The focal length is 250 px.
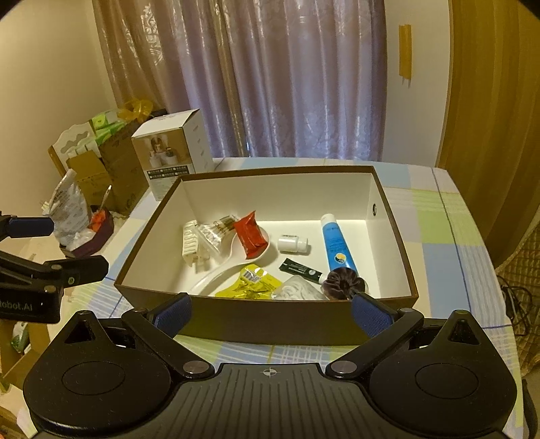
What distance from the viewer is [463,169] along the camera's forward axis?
54.2cm

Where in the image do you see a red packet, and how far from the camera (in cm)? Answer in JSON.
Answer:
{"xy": [250, 234], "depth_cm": 41.1}

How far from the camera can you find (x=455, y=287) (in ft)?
1.064

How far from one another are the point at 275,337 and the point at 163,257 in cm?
21.6

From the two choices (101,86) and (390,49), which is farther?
(101,86)

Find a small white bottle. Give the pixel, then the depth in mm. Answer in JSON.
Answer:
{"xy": [292, 243], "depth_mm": 411}

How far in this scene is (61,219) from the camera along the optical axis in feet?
2.910

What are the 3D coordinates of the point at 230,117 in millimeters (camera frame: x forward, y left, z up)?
(1433, 243, 718)

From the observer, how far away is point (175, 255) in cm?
41.9

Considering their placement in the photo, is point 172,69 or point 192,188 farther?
point 172,69

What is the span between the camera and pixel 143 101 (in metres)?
1.331

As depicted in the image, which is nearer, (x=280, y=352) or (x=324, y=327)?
(x=324, y=327)

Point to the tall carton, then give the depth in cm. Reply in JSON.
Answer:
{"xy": [176, 154], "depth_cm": 50.2}

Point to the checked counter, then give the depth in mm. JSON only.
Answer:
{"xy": [433, 239], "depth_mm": 402}

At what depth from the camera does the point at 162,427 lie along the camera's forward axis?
3.5cm

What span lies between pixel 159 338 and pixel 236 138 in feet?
5.274

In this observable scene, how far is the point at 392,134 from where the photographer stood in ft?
3.522

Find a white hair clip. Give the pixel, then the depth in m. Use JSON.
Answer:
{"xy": [189, 242], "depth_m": 0.411}

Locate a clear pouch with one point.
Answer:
[297,290]

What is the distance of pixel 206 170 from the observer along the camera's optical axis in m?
0.607

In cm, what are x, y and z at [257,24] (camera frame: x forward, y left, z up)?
(100.9, 6.8, 112.2)

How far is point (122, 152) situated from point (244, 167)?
0.847 m

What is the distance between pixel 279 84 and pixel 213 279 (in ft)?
4.283
